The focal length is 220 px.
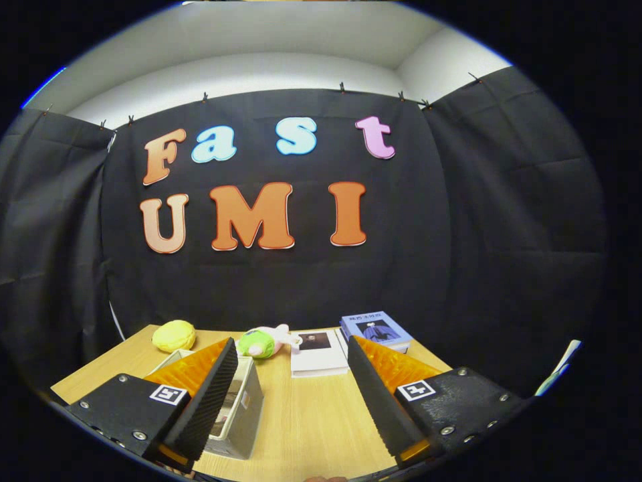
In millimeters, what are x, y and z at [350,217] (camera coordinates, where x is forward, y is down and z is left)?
(921, -112, -125)

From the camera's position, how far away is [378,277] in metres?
0.94

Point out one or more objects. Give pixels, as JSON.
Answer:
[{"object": "wooden desk", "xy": [305, 422]}, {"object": "grey rectangular storage box", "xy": [240, 417]}]

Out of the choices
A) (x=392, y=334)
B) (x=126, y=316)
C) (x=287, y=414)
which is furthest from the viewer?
(x=126, y=316)

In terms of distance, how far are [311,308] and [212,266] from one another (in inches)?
18.72

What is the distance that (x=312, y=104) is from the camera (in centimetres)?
91.6

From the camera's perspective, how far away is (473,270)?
83.1cm

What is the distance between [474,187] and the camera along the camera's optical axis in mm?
837

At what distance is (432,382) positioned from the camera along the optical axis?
0.229 ft

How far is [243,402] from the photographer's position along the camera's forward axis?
250 mm

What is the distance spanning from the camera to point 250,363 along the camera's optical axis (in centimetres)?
34.3

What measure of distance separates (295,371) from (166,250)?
2.630ft

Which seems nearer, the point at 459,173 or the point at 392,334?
the point at 392,334

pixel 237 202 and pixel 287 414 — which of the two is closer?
pixel 287 414

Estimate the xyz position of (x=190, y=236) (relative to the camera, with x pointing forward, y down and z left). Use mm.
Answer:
(836, -27, 563)

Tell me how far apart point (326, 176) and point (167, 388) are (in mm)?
947

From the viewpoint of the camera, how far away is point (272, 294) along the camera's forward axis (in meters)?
0.88

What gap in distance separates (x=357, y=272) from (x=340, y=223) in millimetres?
245
